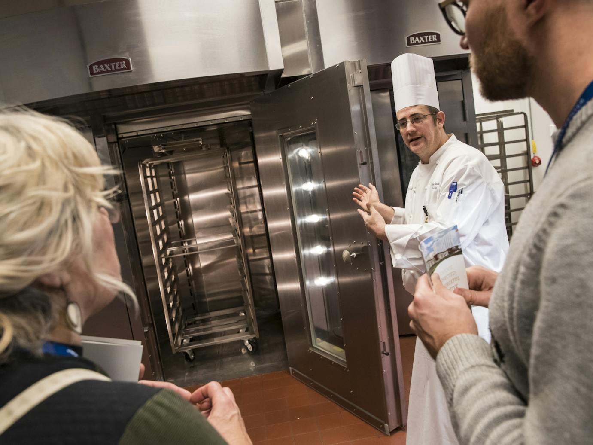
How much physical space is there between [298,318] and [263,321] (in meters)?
1.63

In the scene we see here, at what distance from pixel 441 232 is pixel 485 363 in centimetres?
54

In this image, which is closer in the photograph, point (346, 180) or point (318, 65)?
point (346, 180)

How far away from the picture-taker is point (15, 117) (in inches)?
28.4

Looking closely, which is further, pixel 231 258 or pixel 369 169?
pixel 231 258

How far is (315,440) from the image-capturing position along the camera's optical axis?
259 centimetres

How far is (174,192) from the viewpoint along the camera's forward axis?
443 cm

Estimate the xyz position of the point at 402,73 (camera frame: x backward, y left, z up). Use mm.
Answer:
(-2317, -591, 835)

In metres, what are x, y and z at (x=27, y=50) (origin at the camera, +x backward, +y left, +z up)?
(-2.59, 1.67, 1.07)

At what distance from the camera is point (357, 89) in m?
2.25

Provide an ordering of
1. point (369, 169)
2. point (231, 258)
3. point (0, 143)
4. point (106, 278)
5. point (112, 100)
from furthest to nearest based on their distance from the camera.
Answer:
1. point (231, 258)
2. point (112, 100)
3. point (369, 169)
4. point (106, 278)
5. point (0, 143)

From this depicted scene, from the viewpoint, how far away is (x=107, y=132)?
319cm

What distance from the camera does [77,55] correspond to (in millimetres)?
2582

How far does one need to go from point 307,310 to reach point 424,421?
1270 millimetres

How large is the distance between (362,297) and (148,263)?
2.68 m

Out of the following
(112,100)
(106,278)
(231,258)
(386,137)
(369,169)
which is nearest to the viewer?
(106,278)

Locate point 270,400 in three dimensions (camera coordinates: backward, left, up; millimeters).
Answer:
(-3140, 198, -1346)

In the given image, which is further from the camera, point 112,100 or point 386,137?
point 386,137

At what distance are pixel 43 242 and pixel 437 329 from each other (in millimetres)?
714

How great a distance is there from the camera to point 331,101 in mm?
2391

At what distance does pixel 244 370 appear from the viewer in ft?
12.2

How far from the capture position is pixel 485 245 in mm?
2049

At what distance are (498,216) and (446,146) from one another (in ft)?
1.45
